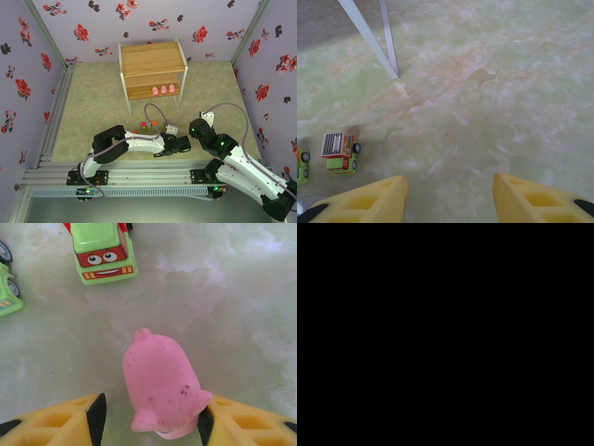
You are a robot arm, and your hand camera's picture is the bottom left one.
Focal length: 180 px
Checking the spot at pixel (x=170, y=323) against the green truck at (x=103, y=250), the farther from the camera turns out to be the spot at pixel (x=170, y=323).
Seen from the camera, the pink pig at (x=160, y=381) lies at a depth of 7.5cm.
The 3D distance between the pink pig at (x=160, y=381) and the spot at pixel (x=96, y=282) comes to 6.2cm.
Seen from the camera, the spot at pixel (x=26, y=327) lies at a depth of 10.2cm.
